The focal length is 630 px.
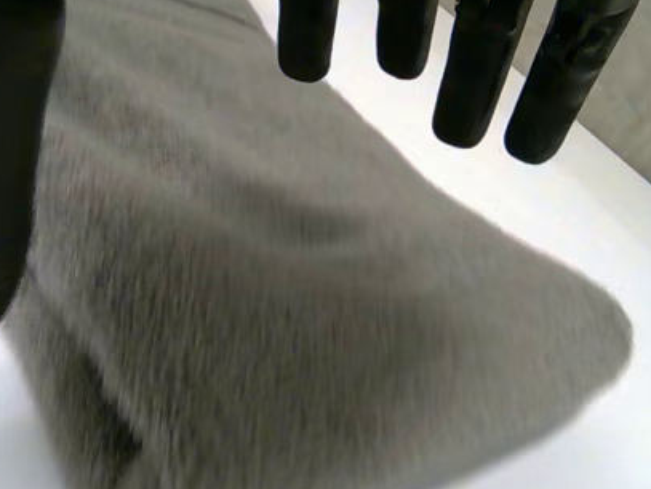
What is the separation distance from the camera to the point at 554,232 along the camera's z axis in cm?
45.5

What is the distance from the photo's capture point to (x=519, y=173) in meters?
0.504

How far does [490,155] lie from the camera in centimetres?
50.7

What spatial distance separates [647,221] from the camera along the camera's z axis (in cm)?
55.2

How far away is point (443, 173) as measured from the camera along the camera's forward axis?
18.04 inches

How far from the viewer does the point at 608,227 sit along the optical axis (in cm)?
50.3

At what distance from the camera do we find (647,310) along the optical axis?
43.2cm
